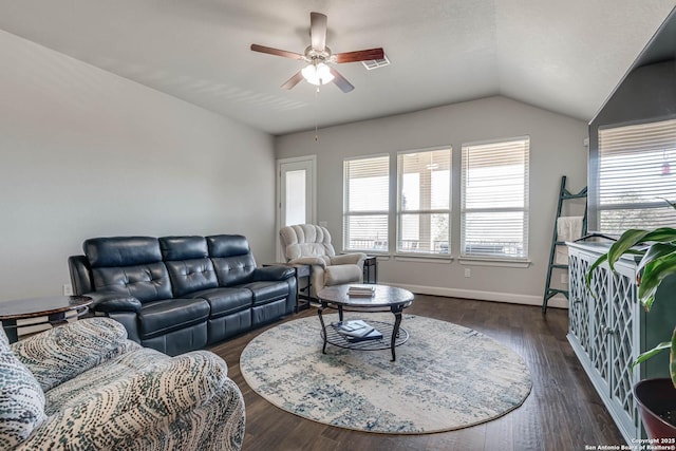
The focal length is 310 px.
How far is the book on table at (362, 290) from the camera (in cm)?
277.7
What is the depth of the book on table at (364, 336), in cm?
250.8
